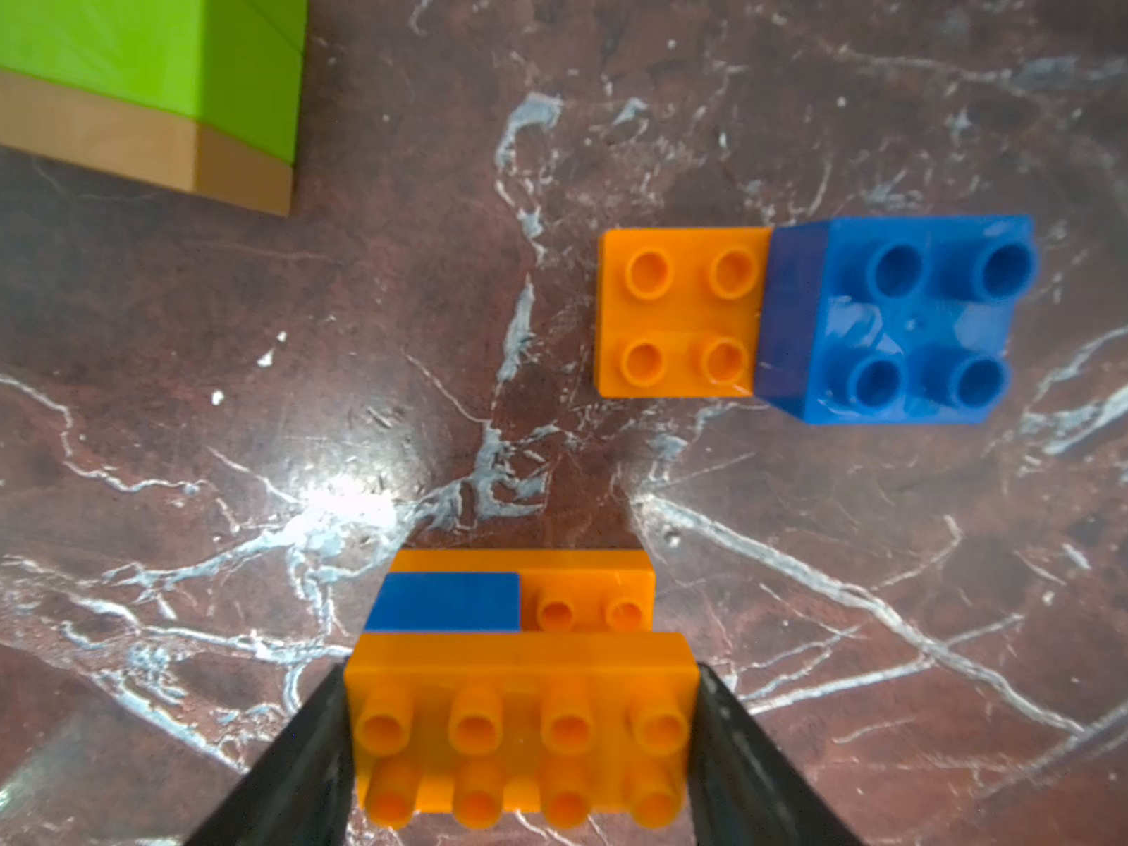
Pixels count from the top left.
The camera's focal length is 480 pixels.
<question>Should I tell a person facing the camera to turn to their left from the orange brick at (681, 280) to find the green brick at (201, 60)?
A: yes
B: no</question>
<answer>B</answer>
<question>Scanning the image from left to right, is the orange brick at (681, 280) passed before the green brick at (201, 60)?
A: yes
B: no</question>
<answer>B</answer>
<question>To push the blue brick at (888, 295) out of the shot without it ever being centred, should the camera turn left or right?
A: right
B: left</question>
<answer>B</answer>
